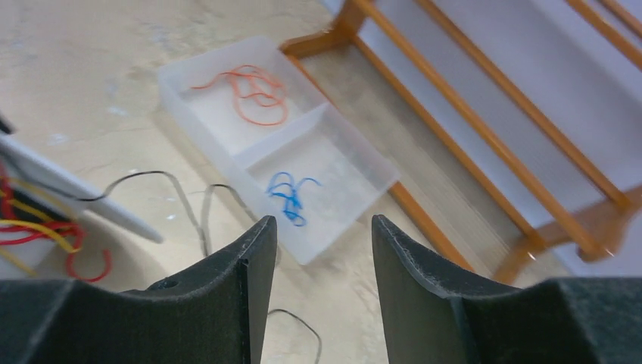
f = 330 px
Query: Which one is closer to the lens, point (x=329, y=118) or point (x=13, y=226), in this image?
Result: point (x=13, y=226)
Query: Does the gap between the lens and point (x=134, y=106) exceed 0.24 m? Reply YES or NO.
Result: YES
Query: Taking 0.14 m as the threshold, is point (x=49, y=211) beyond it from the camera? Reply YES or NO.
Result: YES
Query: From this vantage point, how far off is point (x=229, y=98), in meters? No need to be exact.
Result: 0.47 m
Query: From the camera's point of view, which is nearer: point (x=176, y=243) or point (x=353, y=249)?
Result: point (x=176, y=243)
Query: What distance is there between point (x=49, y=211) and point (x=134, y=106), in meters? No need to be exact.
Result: 0.24 m
